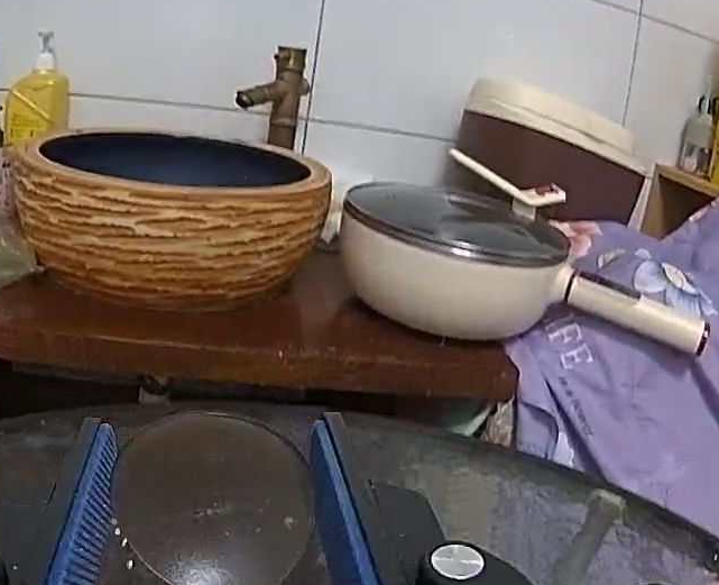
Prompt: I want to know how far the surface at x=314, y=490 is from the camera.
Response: 11.4 cm from the camera.

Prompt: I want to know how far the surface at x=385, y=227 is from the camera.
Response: 74.6 cm from the camera.

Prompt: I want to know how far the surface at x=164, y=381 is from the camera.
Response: 70.3 cm from the camera.

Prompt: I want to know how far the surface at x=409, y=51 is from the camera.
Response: 107.7 cm from the camera.

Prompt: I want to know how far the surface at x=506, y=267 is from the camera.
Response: 72.7 cm from the camera.

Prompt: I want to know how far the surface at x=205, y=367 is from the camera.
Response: 67.2 cm from the camera.

